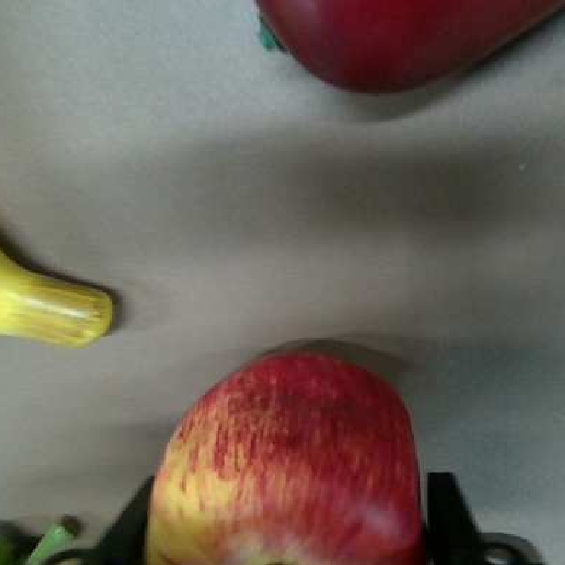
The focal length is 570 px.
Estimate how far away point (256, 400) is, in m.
0.126
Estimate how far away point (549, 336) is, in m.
0.157
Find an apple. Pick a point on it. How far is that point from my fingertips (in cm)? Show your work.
Where the fingertips would meet: at (301, 498), depth ~ 16.4 cm
Apple: at (285, 514), depth ~ 10.9 cm
Ahead = object depth - fingertip depth = 10.9 - 16.4 = -5.5 cm
Right of the fingertips ~ 0.0 cm
Down from the fingertips ~ -1.8 cm
Straight-line distance = sqrt(ahead**2 + right**2 + down**2) = sqrt((-5.5)**2 + 0.0**2 + (-1.8)**2) = 5.8 cm
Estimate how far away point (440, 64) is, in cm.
9.5
